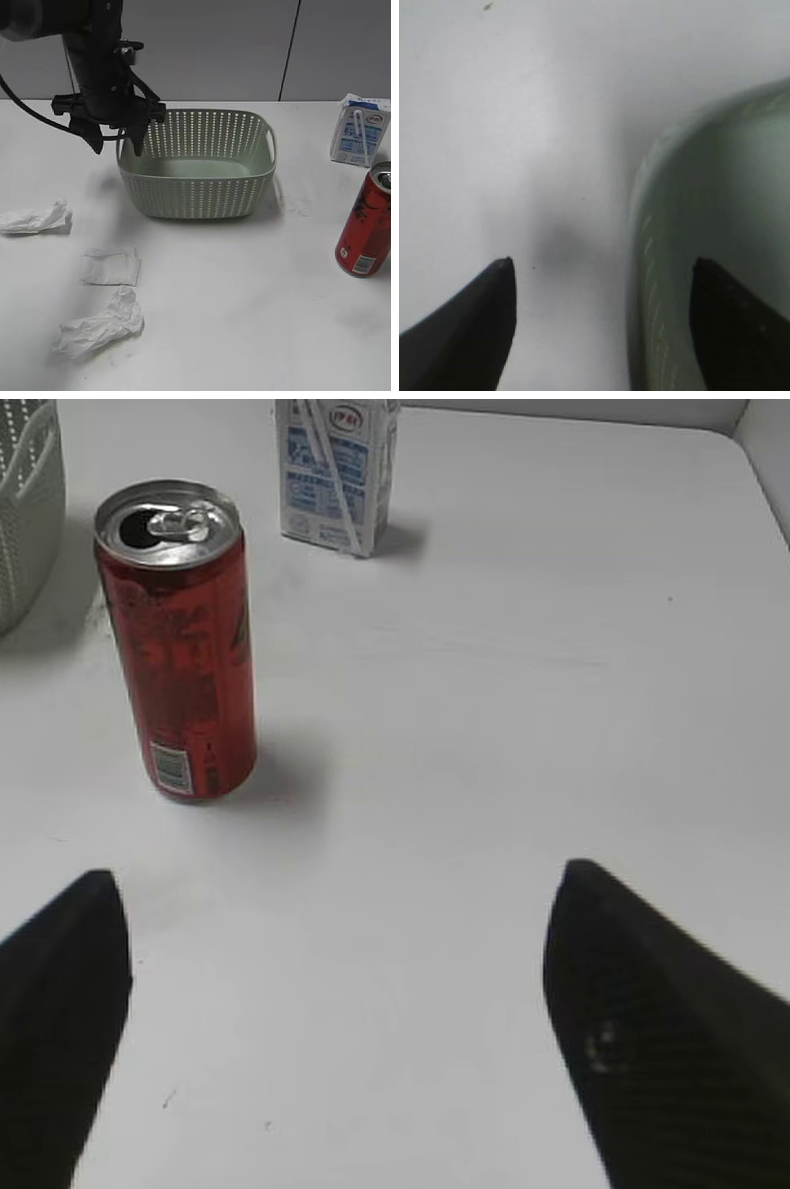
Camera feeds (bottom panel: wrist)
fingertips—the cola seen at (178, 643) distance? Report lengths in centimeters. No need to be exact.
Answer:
21
